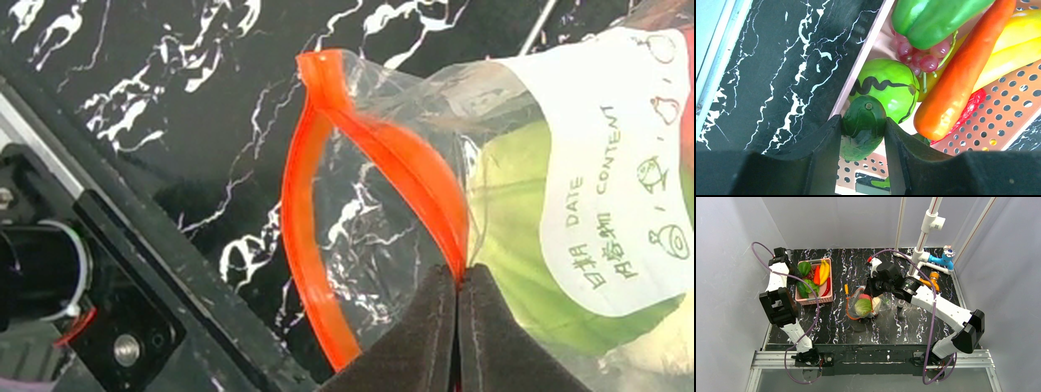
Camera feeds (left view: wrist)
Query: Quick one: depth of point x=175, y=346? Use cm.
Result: 48.3 centimeters
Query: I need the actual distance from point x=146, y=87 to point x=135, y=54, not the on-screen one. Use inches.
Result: 1.0 inches
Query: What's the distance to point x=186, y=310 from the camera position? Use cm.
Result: 48.1 centimeters
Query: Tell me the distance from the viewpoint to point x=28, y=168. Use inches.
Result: 21.3 inches
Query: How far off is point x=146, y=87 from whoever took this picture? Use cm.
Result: 50.2 centimeters
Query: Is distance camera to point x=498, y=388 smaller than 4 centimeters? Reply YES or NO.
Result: NO
